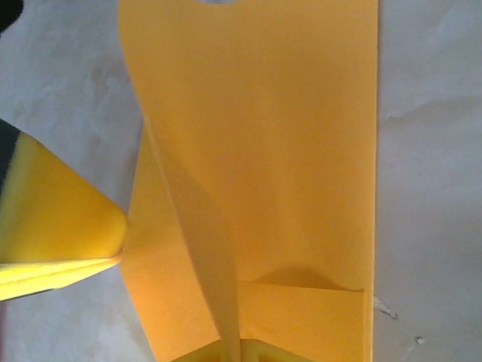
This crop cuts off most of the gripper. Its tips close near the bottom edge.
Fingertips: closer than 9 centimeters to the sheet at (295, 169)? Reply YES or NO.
YES
